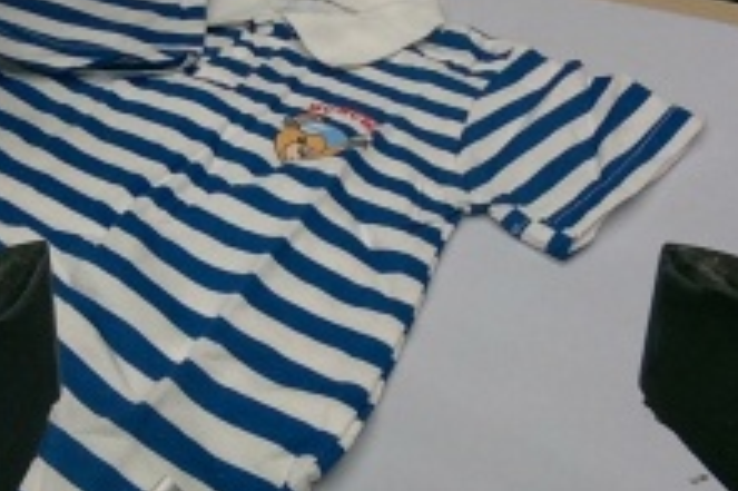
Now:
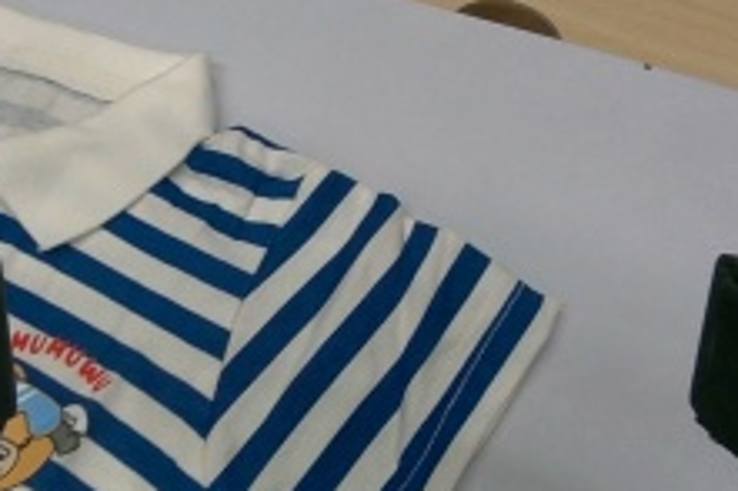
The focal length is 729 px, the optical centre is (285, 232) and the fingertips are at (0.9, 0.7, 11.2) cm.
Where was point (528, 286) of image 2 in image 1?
[680, 107]
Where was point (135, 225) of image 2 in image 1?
[393, 65]
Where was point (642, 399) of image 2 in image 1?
out of view
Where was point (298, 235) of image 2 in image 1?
[512, 77]
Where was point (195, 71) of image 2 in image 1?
out of view
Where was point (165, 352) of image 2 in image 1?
[421, 118]
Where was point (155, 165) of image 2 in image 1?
[407, 35]
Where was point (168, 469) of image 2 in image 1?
[431, 165]
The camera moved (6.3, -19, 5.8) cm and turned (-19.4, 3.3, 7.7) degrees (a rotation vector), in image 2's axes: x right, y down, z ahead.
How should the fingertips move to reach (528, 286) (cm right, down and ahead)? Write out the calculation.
Same point in image 1: (680, 107)
Lens distortion: small
With the camera's turn undone = (680, 107) rotated by (19.4, -3.3, -7.7) degrees = (638, -223)
Parallax in y = -223 - 286 = -509 px
Pixels from centre = -223 - 232 = -455 px
Depth = (focal length * move down - pixels from centre * move ahead) / parallax = (729 * (-19) - (-455) * 5.8) / (-509) = (-13851 - (-2639)) / (-509) = -11212 / (-509) = 22.0 cm
Right of the camera = (x - centre x) * depth / focal length = (528 - 285) * 22.0 / 729 = 7.3 cm
Down from the camera = (y - centre y) * depth / focal length = (286 - 232) * 22.0 / 729 = 1.6 cm
From the fingertips = (right, down, depth) - fingertips = (7.3, 1.6, 22.0) - (0.9, 0.7, 11.2) = (6.4, 0.9, 10.8) cm
Between the fingers? no
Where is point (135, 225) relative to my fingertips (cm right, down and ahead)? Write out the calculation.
Same point in image 1: (393, 65)
Lens distortion: small
With the camera's turn undone = (393, 65) rotated by (19.4, -3.3, -7.7) degrees = (318, -239)
Parallax in y = -239 - 225 = -464 px
Pixels from centre = -239 - 232 = -471 px
Depth = (focal length * move down - pixels from centre * move ahead) / parallax = (729 * (-19) - (-471) * 5.8) / (-464) = (-13851 - (-2731.8)) / (-464) = -11119.2 / (-464) = 24.0 cm
Right of the camera = (x - centre x) * depth / focal length = (135 - 285) * 24.0 / 729 = -4.9 cm
Down from the camera = (y - centre y) * depth / focal length = (225 - 232) * 24.0 / 729 = -0.2 cm
From the fingertips = (right, down, depth) - fingertips = (-4.9, -0.2, 24.0) - (0.9, 0.7, 11.2) = (-5.8, -0.9, 12.8) cm
Between the fingers? no
